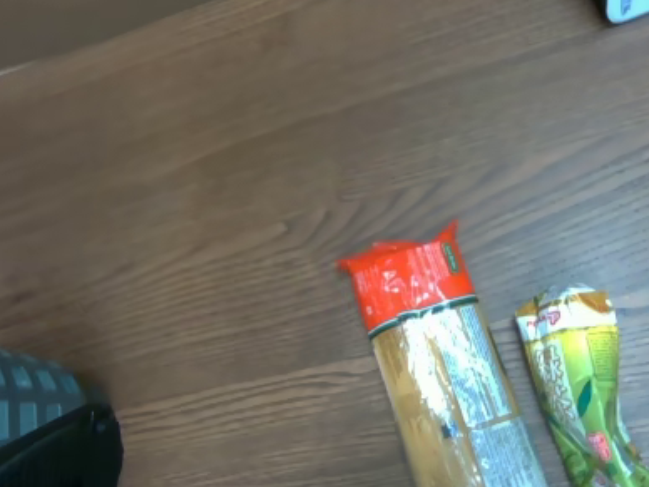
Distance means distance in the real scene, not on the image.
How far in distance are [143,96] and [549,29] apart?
0.388 m

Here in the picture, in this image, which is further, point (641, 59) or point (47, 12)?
point (47, 12)

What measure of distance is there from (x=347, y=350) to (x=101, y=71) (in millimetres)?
398

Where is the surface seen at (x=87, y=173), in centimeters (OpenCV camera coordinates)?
(-22.6, -6.8, 55.7)

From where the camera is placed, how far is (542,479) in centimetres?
32.6

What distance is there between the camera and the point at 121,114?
564 millimetres

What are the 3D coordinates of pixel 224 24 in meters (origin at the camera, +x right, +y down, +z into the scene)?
(-0.097, -0.217, 0.553)

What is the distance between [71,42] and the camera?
26.12 inches

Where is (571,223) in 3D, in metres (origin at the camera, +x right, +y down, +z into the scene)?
(0.182, -0.015, 0.381)

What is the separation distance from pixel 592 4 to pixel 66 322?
20.92 inches

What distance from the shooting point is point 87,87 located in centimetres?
59.1

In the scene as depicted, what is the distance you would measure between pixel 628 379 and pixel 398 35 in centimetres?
33.8

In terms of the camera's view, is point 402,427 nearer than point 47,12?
Yes

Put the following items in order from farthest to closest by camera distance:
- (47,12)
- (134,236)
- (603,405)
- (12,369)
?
(47,12) → (134,236) → (12,369) → (603,405)

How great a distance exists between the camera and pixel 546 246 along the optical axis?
0.383 m

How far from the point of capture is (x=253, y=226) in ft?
1.559

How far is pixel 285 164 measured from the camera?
0.482 meters

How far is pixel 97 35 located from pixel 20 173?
0.185m

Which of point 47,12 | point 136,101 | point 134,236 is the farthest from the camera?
point 47,12

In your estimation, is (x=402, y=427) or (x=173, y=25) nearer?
(x=402, y=427)

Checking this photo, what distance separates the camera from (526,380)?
36.3 centimetres

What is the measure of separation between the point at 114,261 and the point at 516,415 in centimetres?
36.9

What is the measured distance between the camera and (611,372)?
0.306m
